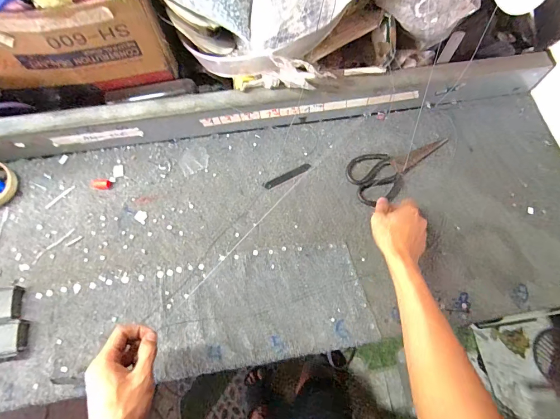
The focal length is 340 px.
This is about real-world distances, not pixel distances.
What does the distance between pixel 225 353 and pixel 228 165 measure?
0.33m

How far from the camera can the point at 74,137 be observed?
62.8 centimetres

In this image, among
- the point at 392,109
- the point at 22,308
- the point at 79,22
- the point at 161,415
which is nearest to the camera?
the point at 79,22

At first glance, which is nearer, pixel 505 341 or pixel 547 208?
pixel 547 208

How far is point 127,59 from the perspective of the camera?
60.1 cm

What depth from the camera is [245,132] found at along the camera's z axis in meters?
0.68

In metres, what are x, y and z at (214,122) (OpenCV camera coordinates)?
(-0.125, -0.168, 0.639)

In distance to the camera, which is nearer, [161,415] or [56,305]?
[56,305]

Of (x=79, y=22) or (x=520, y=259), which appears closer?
(x=79, y=22)

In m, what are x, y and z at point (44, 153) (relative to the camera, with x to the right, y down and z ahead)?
(-0.469, -0.113, 0.679)

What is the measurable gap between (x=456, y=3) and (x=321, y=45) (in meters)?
0.23

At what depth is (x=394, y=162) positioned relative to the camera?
64.6 centimetres

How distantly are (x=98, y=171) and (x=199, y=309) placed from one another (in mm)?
338

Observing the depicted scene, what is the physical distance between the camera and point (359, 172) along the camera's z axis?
64.6 cm

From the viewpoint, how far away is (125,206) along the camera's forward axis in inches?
24.91

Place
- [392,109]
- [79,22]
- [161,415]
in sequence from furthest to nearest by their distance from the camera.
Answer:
[161,415]
[392,109]
[79,22]

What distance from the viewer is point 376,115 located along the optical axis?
0.70 meters

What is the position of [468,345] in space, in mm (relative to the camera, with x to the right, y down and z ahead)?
(842, 603, 1512)

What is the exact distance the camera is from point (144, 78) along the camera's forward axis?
2.150ft

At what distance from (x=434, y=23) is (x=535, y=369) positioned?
62.85 inches

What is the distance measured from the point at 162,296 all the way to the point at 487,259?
0.56 m

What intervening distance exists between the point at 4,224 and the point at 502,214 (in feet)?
3.01

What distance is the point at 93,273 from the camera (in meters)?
0.59
